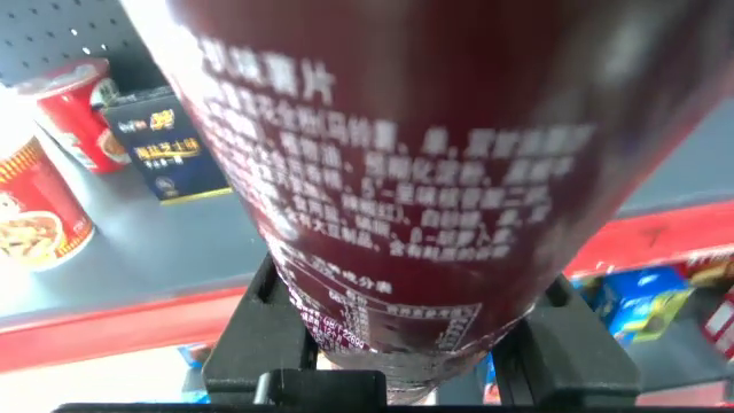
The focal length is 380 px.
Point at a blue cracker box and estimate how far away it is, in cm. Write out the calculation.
Position in the image: (149, 121)
Endpoints: (131, 94), (196, 197)
Size in pixels = sqrt((196 - 131)**2 + (197 - 94)**2) = 122 px
Physical size ~ 10.4 cm
Distance = focal length * physical size / size in pixels = 380 * 10.4 / 122 = 32.4 cm
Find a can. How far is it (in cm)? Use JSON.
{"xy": [72, 92], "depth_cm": 37.5}
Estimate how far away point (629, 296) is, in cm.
54.5
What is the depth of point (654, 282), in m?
0.554
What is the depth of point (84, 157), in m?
0.404
